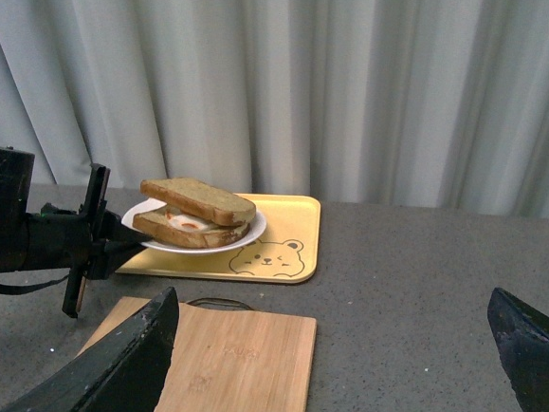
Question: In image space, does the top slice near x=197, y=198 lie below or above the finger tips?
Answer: The top slice near x=197, y=198 appears above the finger tips in the picture.

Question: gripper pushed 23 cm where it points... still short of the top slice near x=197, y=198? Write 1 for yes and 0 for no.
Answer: 1

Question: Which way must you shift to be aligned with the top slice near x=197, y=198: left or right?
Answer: I'd say left.

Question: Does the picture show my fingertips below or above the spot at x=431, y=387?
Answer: The fingertips appear above the spot at x=431, y=387 in the picture.

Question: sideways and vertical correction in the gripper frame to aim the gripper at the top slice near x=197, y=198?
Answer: Move 14.1 cm to the left and 17.3 cm down.

